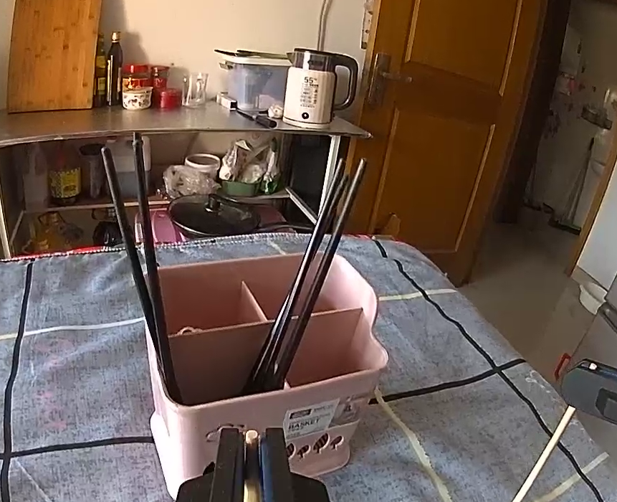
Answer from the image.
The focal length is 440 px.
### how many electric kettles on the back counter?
one

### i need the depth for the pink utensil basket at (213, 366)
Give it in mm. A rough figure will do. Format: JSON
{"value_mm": 264}

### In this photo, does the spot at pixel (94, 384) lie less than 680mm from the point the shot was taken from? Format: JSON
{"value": true}

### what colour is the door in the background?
brown

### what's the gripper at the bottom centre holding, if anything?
a thin light wooden stick

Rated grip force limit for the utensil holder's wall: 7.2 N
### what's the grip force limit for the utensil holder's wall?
The grip force limit for the utensil holder's wall is 7.2 N.

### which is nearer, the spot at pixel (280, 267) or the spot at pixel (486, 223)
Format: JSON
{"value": "spot at pixel (280, 267)"}

